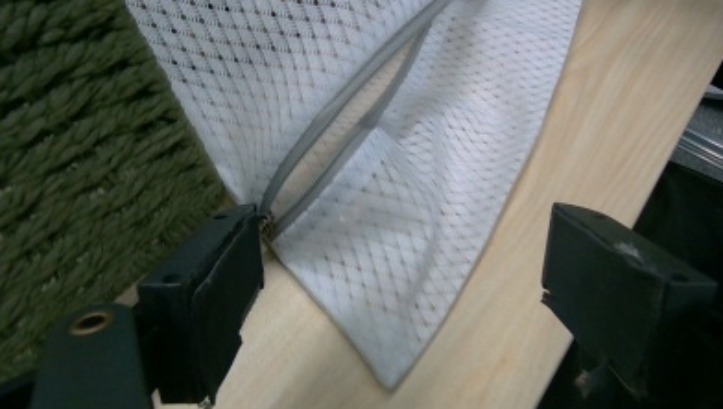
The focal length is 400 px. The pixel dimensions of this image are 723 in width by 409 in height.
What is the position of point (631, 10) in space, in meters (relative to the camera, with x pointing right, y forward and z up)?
(0.187, 0.267, 0.134)

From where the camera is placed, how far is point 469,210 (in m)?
0.182

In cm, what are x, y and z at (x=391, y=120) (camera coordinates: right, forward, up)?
(1.6, 20.6, 4.3)

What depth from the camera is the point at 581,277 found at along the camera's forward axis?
8.2cm

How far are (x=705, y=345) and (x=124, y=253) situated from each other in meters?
0.172

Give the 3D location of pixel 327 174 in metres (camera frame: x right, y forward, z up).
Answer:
(-0.015, 0.185, 0.014)

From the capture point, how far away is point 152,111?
0.134 m

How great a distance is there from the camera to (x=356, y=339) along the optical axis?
0.151 m

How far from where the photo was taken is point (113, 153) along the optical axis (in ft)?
0.430

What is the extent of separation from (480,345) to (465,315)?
12 millimetres

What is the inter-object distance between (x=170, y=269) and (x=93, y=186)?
8.3 cm

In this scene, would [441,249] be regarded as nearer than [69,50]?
No

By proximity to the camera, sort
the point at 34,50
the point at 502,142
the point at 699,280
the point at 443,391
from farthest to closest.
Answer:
the point at 502,142 → the point at 443,391 → the point at 34,50 → the point at 699,280

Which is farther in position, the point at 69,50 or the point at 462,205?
the point at 462,205

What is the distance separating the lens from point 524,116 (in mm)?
212

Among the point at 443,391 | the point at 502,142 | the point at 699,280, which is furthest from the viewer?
the point at 502,142

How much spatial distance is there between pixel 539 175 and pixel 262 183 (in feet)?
0.429

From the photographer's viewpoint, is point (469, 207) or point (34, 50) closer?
point (34, 50)

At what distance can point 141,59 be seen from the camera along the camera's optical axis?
0.121 metres

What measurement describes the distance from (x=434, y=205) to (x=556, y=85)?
11.4cm

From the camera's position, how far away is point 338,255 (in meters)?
0.168

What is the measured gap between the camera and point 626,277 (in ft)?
0.230
